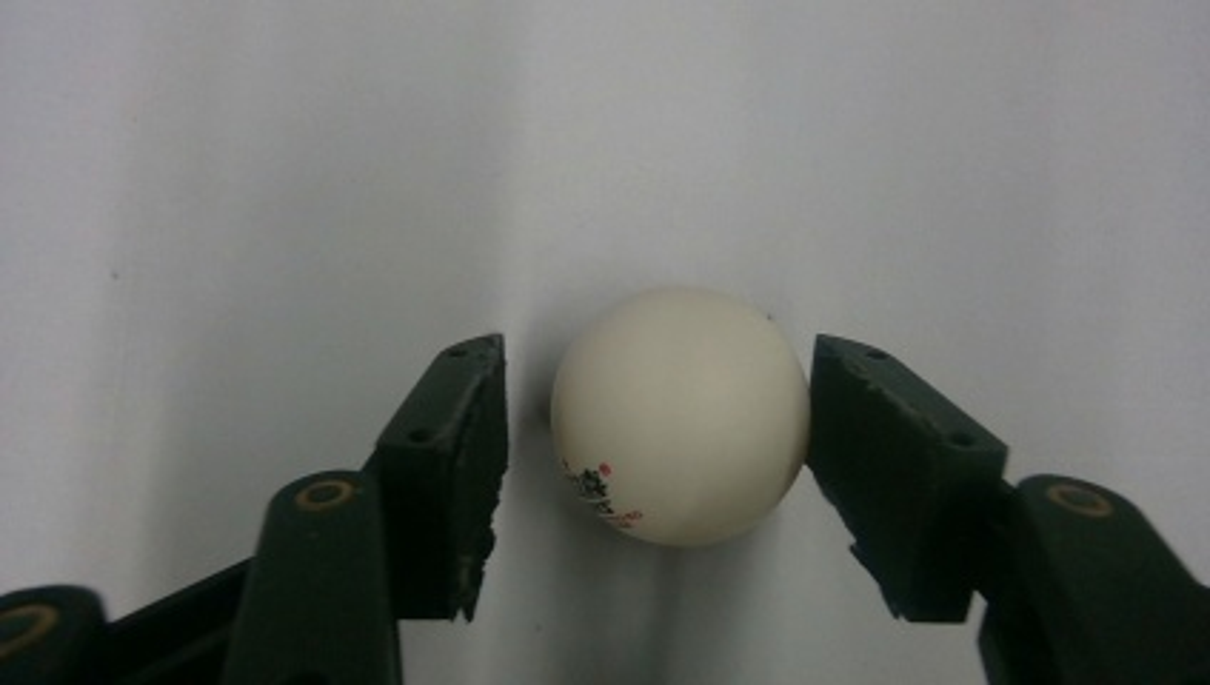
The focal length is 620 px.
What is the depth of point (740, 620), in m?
0.119
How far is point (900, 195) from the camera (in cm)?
12.4
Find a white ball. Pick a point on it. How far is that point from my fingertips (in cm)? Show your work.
Where the fingertips would meet: pixel (657, 384), depth ~ 11.4 cm
White ball: pixel (677, 403), depth ~ 8.4 cm
Forward = object depth - fingertip depth = 8.4 - 11.4 = -3.0 cm
Right of the fingertips ~ 0.0 cm
Down from the fingertips ~ 0.1 cm
Total distance = sqrt(forward**2 + right**2 + down**2) = sqrt((-3.0)**2 + 0.0**2 + 0.1**2) = 3.0 cm
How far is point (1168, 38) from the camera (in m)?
0.127
